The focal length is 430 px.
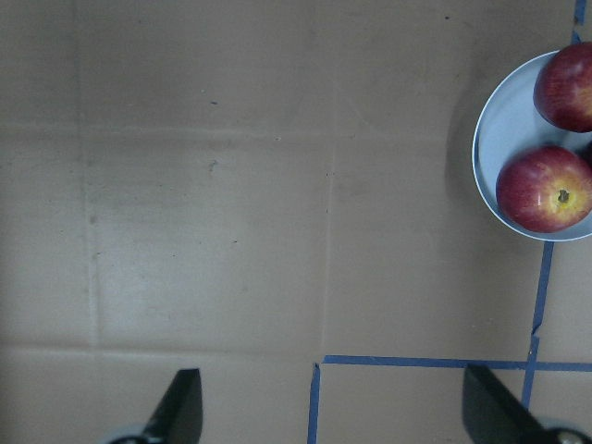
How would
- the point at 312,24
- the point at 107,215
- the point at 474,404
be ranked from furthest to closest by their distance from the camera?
the point at 107,215, the point at 312,24, the point at 474,404

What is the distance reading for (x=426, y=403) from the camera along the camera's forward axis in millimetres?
487

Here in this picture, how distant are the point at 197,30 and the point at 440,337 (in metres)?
0.407

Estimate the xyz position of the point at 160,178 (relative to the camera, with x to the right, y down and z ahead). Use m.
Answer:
(-0.140, -0.047, 0.441)

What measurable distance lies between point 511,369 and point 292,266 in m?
0.273

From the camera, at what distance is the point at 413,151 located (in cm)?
43.7

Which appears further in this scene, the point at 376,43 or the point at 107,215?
the point at 107,215

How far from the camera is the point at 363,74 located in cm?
42.3

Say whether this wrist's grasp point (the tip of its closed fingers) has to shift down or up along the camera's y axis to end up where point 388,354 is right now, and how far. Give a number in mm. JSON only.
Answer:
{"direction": "down", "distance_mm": 88}

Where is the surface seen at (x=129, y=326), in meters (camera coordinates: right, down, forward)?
(-0.184, 0.113, 0.469)

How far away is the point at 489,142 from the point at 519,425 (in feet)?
1.217

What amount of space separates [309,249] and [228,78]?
0.192 m

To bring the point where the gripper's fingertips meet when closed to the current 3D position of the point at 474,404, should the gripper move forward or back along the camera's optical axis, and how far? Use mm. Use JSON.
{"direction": "back", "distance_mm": 25}

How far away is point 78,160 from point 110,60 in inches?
4.14

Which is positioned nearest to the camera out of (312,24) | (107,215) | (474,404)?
(474,404)

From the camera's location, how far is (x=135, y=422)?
48.7 centimetres

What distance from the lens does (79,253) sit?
1.492 ft

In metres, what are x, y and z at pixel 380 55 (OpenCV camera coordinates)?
(0.082, -0.165, 0.420)

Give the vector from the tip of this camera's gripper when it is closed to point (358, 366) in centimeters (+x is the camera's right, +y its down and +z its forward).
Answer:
(5.6, 10.2, 31.8)

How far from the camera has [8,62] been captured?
1.386ft

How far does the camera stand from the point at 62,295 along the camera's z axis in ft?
1.518

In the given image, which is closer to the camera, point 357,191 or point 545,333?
point 357,191

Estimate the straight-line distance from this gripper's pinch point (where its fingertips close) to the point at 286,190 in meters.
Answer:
0.299

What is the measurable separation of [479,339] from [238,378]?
0.891 feet

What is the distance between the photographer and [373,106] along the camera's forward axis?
429 mm

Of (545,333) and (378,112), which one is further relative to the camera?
(545,333)

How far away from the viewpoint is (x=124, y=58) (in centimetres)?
42.1
